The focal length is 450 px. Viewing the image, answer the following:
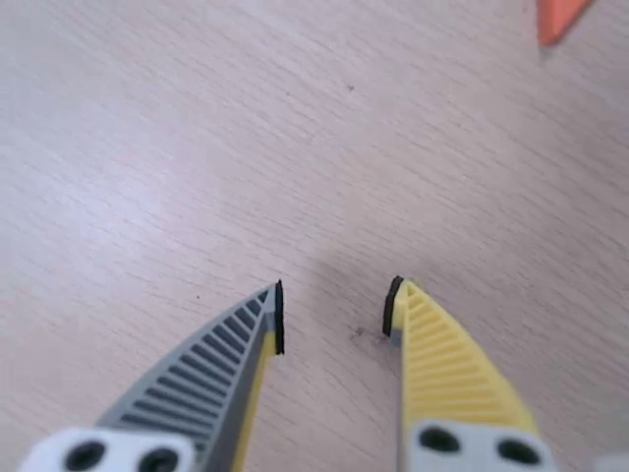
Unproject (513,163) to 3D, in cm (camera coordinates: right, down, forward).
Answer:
(6.2, -2.0, 13.2)

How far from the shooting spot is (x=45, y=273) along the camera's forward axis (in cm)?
14.4

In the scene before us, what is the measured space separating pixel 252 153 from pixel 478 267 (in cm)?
7.7

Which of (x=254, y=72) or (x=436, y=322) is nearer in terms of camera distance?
(x=436, y=322)

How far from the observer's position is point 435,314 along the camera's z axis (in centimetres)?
10.8

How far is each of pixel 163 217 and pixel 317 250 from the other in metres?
0.049

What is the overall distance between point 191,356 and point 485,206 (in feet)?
0.308

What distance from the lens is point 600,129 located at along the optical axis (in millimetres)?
130

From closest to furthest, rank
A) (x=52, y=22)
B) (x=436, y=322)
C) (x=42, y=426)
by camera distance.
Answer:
(x=436, y=322), (x=52, y=22), (x=42, y=426)

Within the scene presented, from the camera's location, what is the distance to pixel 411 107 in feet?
0.427

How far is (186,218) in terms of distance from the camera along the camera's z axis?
0.138m

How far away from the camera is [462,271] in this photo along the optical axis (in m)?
0.138

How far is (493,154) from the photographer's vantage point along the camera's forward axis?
132mm

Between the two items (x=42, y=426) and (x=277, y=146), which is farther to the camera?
(x=42, y=426)

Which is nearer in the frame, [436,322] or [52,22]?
[436,322]

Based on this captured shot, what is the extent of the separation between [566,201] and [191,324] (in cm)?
12.1

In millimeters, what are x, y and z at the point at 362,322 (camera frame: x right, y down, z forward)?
(19, 29, 142)

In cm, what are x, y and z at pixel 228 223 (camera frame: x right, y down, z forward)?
(-2.3, -0.2, 13.8)

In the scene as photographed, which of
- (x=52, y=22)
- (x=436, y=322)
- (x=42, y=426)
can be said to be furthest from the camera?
(x=42, y=426)

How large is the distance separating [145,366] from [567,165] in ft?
0.475

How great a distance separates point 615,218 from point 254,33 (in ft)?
0.392

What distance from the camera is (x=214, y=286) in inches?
5.58

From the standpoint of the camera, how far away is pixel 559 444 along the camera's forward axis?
148 mm
